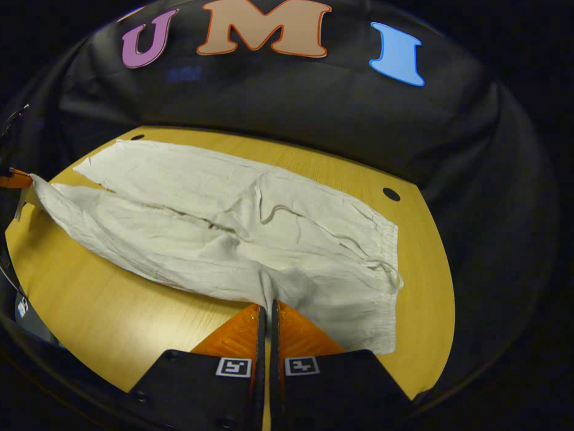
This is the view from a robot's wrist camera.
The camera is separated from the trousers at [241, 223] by 27.6 cm.
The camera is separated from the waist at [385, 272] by 25.0 cm.
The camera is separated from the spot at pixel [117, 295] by 15.5 cm.
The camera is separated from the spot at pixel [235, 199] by 31.4 cm.
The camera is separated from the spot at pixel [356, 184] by 44.2 cm.
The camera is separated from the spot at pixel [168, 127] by 52.5 cm.
